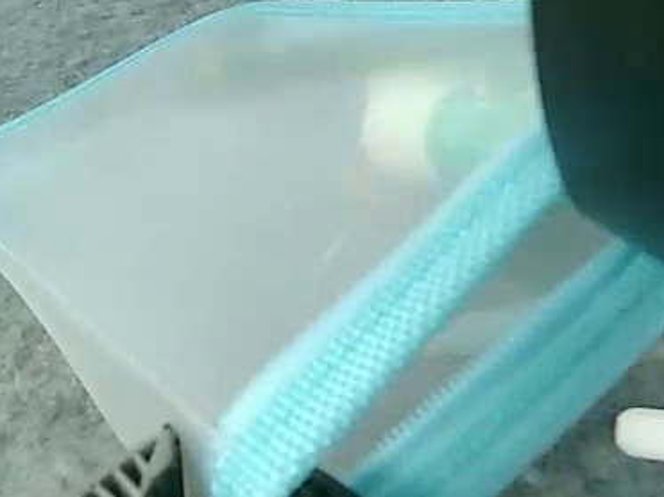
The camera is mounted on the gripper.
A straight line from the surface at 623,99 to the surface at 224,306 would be 11.7 centimeters long.
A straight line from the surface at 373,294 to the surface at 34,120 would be 20.3 centimeters long.
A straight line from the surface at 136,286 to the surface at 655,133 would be 13.6 centimeters long.
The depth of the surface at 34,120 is 27.1 centimeters.
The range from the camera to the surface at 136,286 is 19.9 centimeters.
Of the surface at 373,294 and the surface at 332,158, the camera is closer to the surface at 373,294.
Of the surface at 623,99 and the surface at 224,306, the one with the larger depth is the surface at 224,306.
